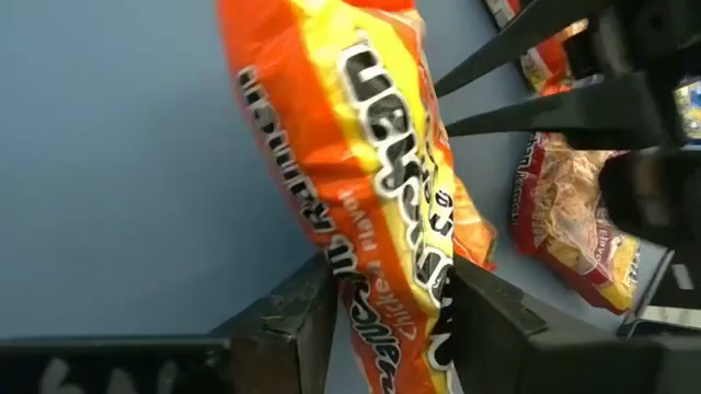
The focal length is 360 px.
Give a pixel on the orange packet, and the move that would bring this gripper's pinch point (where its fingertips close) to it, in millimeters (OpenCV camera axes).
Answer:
(362,187), offset (-9, -22, -41)

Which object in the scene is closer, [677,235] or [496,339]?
[496,339]

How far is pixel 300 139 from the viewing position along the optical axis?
6.9cm

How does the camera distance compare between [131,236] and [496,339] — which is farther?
[131,236]

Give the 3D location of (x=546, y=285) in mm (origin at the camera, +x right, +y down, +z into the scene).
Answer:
(125, 55, 229)

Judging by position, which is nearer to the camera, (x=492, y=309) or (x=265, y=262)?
(x=492, y=309)

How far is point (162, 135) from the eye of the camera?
0.12 metres

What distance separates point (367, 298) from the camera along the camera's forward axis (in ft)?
0.26

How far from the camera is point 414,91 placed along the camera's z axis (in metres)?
0.08

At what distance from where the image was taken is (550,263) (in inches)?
8.37

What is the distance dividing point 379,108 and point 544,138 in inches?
7.64

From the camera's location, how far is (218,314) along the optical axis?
116 millimetres

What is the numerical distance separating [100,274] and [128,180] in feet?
0.09

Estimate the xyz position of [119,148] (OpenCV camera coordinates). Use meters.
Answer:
(-0.072, -0.016, 0.108)

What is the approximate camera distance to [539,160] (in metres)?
0.21

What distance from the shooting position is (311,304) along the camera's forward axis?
69mm

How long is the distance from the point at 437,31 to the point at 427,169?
15.7 centimetres
